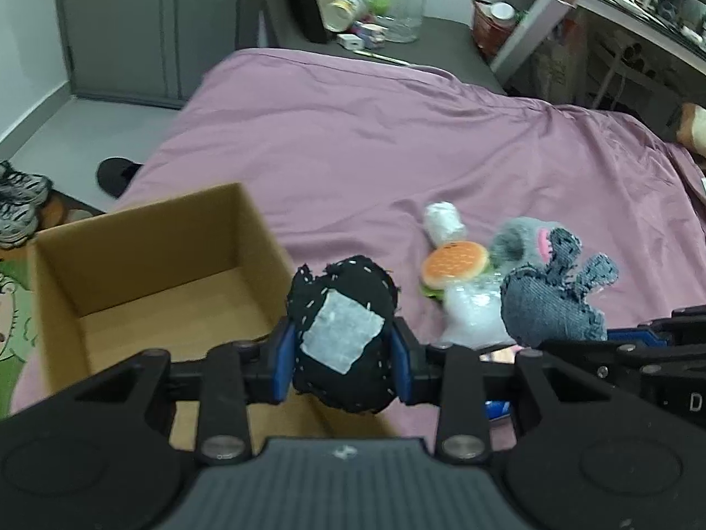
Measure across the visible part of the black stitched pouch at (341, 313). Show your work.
Physical span ≈ 5.4 cm
Edge pixels: (340, 409), (343, 260)
Span in pixels = sqrt((343 - 340)^2 + (409 - 260)^2) = 149 px
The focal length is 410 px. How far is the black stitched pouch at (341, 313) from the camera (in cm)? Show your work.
Distance = focal length * physical span / span in pixels = 410 * 5.4 / 149 = 14.9 cm
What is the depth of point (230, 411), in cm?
7.1
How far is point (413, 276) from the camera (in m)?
0.364
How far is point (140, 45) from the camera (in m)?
1.183
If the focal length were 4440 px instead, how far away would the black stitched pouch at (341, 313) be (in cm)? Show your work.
Distance = focal length * physical span / span in pixels = 4440 * 5.4 / 149 = 160.9 cm
